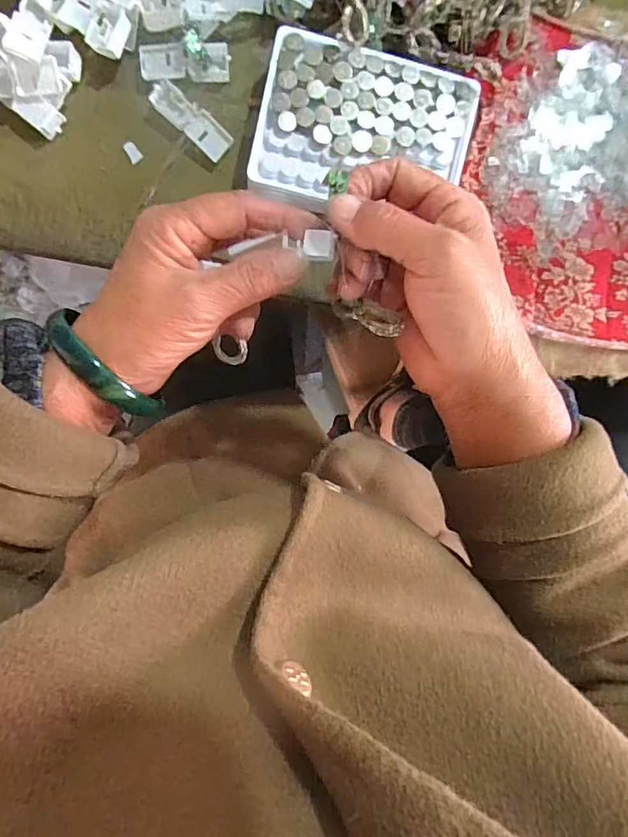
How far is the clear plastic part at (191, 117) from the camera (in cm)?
31.9
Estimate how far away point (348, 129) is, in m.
0.301
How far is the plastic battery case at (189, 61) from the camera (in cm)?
31.5
